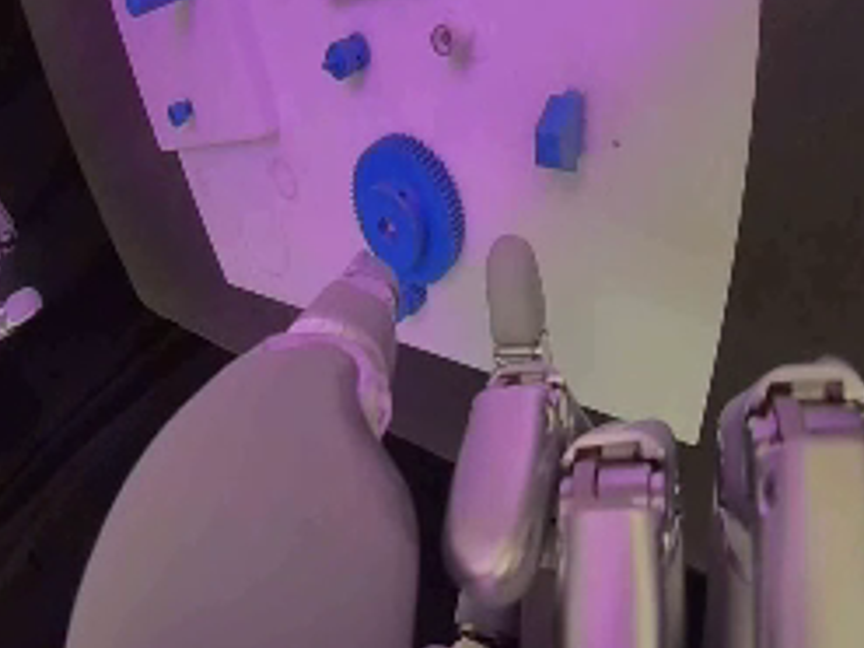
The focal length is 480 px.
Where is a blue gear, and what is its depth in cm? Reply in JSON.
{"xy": [407, 204], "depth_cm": 21.0}
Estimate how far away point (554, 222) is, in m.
0.199
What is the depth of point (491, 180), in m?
0.204
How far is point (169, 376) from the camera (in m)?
1.017
